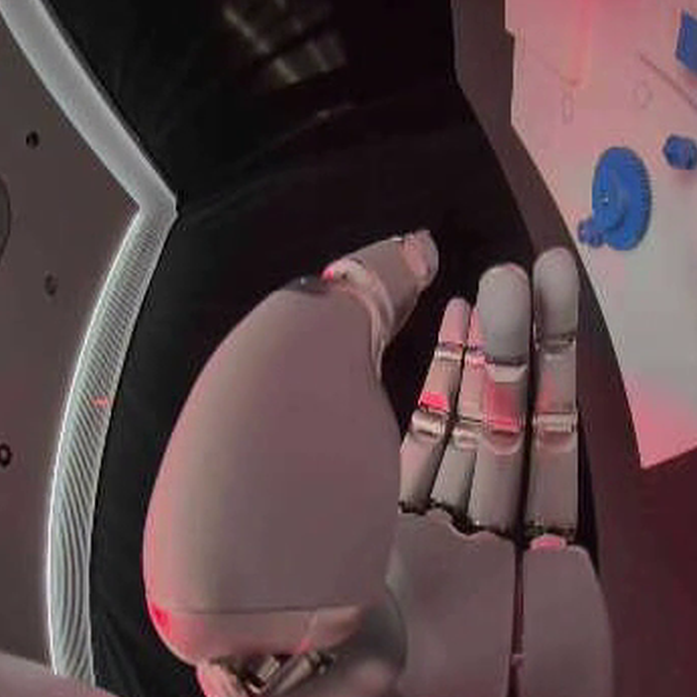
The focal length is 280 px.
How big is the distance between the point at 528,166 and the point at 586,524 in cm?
38.5

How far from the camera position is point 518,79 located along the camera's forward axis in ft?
0.827

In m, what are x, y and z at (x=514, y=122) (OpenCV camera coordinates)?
(0.240, -0.272, 0.309)

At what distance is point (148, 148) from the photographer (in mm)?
1317

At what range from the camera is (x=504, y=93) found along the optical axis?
31.7 cm

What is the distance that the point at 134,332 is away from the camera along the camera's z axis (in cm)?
115.3

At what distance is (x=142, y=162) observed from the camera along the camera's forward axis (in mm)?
1311

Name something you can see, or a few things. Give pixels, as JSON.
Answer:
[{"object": "board", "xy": [689, 330]}, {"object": "gear", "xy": [615, 196]}]

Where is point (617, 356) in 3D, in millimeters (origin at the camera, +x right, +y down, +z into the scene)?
(229, 5, 165)

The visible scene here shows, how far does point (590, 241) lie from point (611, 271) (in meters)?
0.029

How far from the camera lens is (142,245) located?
4.093 ft

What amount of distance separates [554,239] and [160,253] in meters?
1.705

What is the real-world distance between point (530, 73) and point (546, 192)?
12.1 cm

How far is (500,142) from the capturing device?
15.84 inches

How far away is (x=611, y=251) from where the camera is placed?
15.6 centimetres
